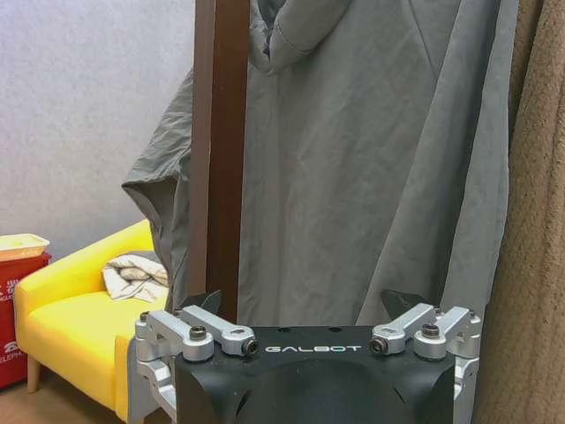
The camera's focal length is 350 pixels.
The camera sees the rack post at column 218, row 150 at a depth of 30.2 centimeters.
Seen from the camera, the grey hoodie at column 371, row 159 lies at a depth of 25.5 centimeters.
The depth of the point at column 482, row 54 is 19.1 centimeters.
When the point at column 244, row 36 and the point at column 240, row 265 are compared by camera distance, the farther is the point at column 240, row 265.
Of the point at column 42, row 93 and the point at column 179, row 44, the one nearer the lens is the point at column 42, row 93.
Looking through the camera, the point at column 480, row 90 is about 19.5 centimeters away.
